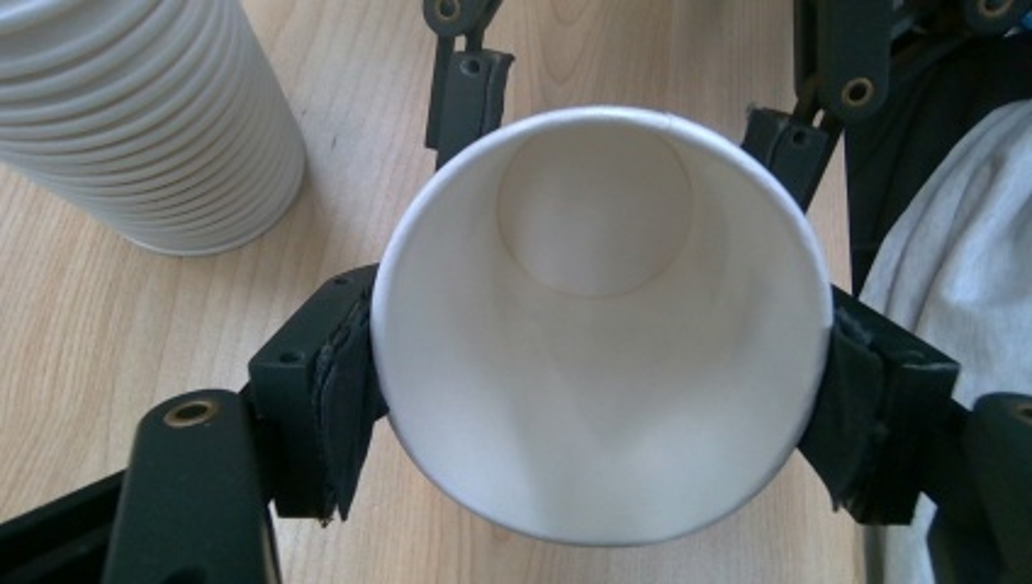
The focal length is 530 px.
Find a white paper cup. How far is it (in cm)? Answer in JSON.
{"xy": [604, 293], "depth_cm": 15.7}
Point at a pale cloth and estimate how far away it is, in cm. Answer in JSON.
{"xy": [948, 285], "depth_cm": 18.8}
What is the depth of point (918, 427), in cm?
7.0
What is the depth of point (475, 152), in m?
0.071
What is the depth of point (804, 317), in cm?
8.2
